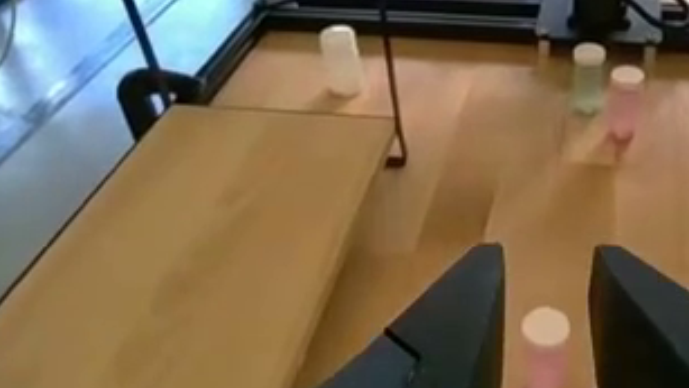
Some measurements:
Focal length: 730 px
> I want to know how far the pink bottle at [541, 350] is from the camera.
391 millimeters
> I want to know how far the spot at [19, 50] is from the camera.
2925 millimeters
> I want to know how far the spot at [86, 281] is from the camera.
501 millimeters
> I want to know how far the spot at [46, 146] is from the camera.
2377 millimeters
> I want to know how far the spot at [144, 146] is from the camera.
607 millimeters
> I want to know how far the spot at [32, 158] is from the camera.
2344 millimeters
